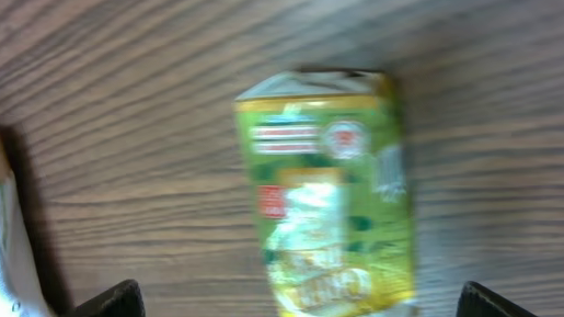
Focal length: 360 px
Need depth of pixel (x=277, y=132) from the camera. Answer in mm.
It's roughly 139 mm from the lens.

how far away is pixel (x=296, y=34) from the camera in this shot
Answer in mm.
It's 164 mm away.

What distance separates pixel (x=147, y=251) from the camera? Answer in mm.
I'd estimate 237 mm.

What is the distance between the camera and pixel (x=437, y=80)? Answer in mm.
It's 153 mm away.

Is pixel (x=345, y=35) nearer than 260 mm to the camera or not? Reply YES or NO.
YES

From this vantage point, how far off is pixel (x=308, y=271)? Answer in mm.
Roughly 159 mm.

Find the distance between pixel (x=437, y=80) and pixel (x=147, y=251). Answer in mm.
They're about 202 mm apart.

